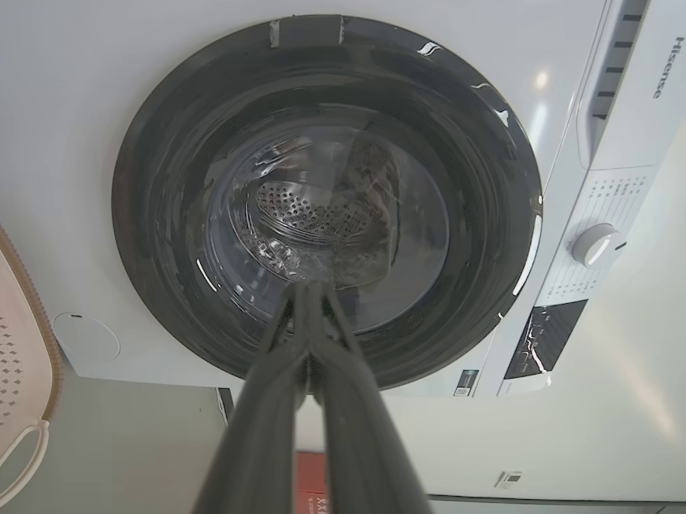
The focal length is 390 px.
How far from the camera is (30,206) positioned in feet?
1.489

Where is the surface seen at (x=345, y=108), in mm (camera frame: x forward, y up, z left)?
(388, 153, -2)

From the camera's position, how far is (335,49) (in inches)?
13.40

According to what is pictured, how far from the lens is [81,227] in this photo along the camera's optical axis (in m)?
0.472

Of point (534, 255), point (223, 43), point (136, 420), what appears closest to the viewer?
point (223, 43)

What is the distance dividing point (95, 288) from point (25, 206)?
0.144 m

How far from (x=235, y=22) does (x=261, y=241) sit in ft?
0.871

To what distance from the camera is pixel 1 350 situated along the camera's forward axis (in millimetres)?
430

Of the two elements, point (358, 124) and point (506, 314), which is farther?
point (506, 314)

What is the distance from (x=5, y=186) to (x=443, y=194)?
1.771 ft

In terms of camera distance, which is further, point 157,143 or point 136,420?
point 136,420

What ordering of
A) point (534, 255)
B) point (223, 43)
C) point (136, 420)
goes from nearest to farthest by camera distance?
point (223, 43) < point (534, 255) < point (136, 420)

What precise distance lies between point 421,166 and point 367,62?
0.132 meters

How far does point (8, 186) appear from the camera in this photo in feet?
1.439

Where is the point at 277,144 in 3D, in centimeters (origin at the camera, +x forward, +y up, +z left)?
(42.8, 12.9, 7.5)

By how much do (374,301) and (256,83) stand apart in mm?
322

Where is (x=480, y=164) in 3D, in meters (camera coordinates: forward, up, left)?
(0.411, 0.098, -0.143)

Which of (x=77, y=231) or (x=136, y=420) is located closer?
(x=77, y=231)

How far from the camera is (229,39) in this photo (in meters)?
0.338

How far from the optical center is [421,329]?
1.737 feet

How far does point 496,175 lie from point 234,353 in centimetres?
40.8

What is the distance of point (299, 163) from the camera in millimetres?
452

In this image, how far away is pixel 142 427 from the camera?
909mm
